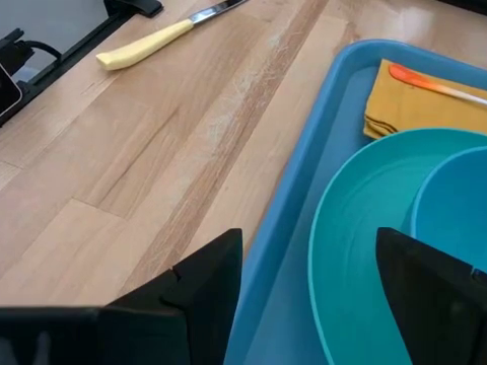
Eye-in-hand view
Tell me the gap between the fingertips and the knife at <158, 40>. Answer in millimetres. approx. 300 mm
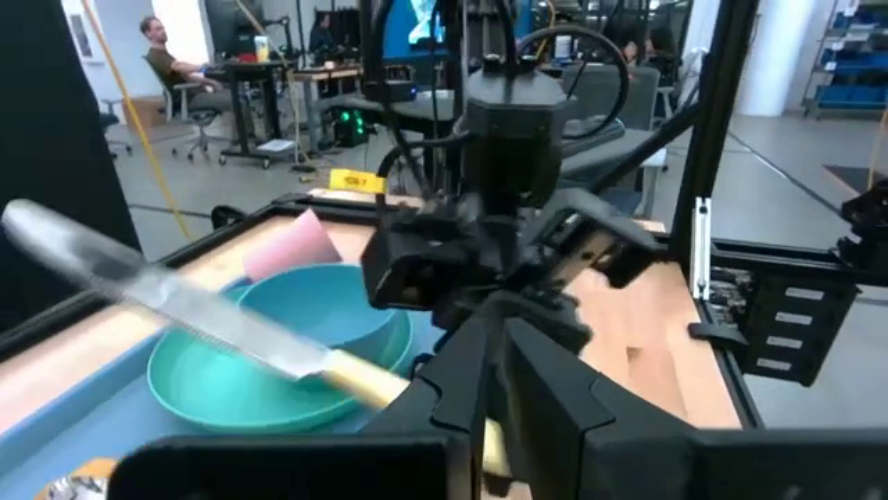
Tell me the gap between the fingertips and the table knife at <181, 313>. Answer in millimetres. approx. 112 mm
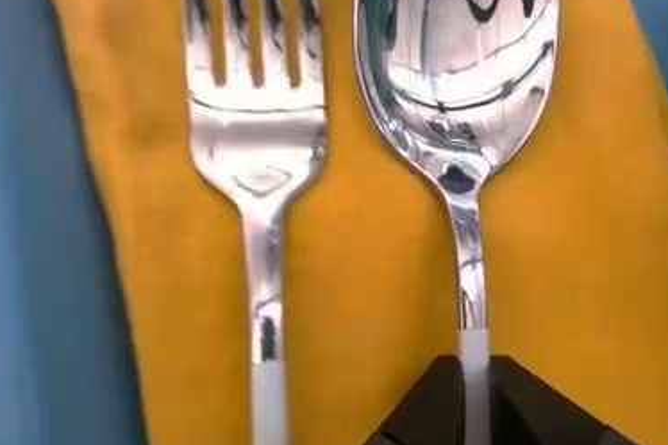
Tell me the gap between the fingertips and the fork at <252, 109>. Answer in millimetres. approx. 65 mm
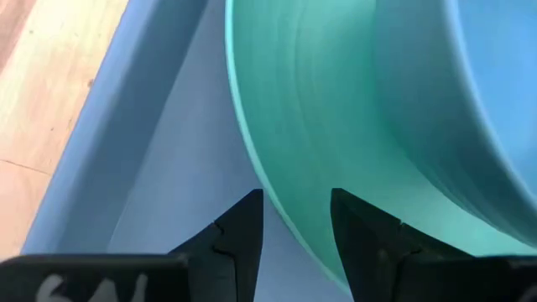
Tell me the gap between the fingertips and the plate at <318, 100>. Answer in millimetres. approx. 47 mm
